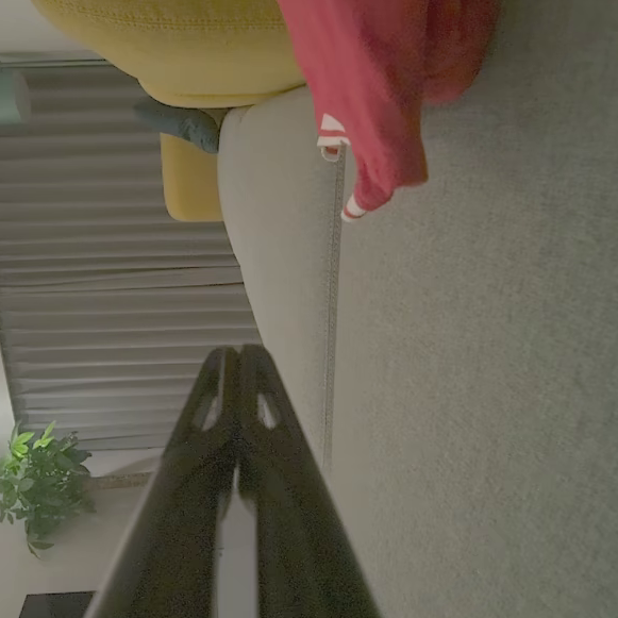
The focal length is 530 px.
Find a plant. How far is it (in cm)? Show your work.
Pixel: (42, 495)
Endpoints: (10, 445), (71, 517)
Span in pixels = √((71 - 10)² + (517 - 445)²) = 94 px
True span ≈ 65.1 cm
Depth = focal length × true span / span in pixels = 530 × 65.1 / 94 = 367.1 cm
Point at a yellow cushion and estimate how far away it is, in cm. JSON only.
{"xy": [187, 165], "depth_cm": 281.1}
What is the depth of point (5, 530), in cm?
356.6
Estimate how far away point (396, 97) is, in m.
0.158
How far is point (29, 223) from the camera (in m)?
3.878
